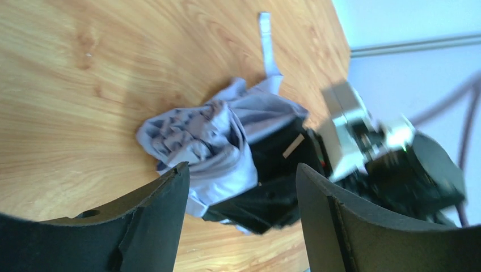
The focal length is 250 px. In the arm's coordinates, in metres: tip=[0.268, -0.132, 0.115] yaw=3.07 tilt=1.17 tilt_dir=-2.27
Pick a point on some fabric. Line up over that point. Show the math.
Fabric: at (202, 135)
Spot straight below the gripper: (137, 152)
Error right in the picture ≈ 0.013 m
Error up in the picture ≈ 0.017 m
Picture right, in the arm's axes = (cos(yaw), sin(yaw)) = (cos(3.07), sin(3.07)) = (-0.997, 0.072)
Picture up, in the arm's axes = (-sin(yaw), cos(yaw)) = (-0.072, -0.997)
Move = error right × picture right + error up × picture up = 0.013 × (-0.997, 0.072) + 0.017 × (-0.072, -0.997) = (-0.014, -0.016) m
Target = tip + move = (0.268, -0.132) + (-0.014, -0.016) = (0.254, -0.148) m
Length of the move = √((-0.014)² + (-0.016)²) = 0.021 m
Already lined up (within 0.02 m)? 0.021 ≥ 0.02, so no
